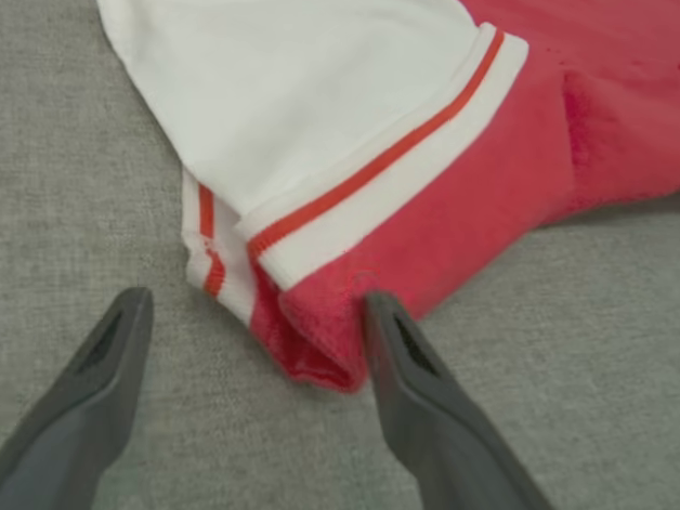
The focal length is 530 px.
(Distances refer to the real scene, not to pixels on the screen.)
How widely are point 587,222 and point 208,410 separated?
0.468 ft

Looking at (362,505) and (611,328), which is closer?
(362,505)

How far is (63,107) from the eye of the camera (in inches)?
5.32

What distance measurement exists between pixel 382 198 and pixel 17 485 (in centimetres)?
10.3

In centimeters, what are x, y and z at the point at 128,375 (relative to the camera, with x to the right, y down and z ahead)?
(-3.4, 1.9, 8.0)

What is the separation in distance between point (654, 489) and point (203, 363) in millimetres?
115

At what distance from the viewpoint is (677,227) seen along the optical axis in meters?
0.208

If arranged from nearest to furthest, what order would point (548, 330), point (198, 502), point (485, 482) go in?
point (485, 482) < point (198, 502) < point (548, 330)

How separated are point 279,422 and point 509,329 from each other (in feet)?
0.230

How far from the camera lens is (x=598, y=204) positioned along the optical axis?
190mm

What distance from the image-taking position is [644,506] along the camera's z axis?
136 millimetres

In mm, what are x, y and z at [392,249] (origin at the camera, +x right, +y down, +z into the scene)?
(12, -1, 132)

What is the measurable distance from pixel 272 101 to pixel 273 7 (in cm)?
4.5

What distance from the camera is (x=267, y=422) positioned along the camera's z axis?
0.108m

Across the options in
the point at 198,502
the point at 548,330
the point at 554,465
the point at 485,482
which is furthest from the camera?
the point at 548,330

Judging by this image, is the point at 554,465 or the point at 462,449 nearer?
the point at 462,449

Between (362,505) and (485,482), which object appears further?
(362,505)

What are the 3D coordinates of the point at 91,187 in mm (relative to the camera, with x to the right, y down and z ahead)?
(-61, -17, 123)

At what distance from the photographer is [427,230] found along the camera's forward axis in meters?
0.140

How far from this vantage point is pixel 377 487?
11.1 centimetres

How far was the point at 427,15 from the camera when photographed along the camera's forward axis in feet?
0.624

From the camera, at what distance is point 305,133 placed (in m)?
0.145

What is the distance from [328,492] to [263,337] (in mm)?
34
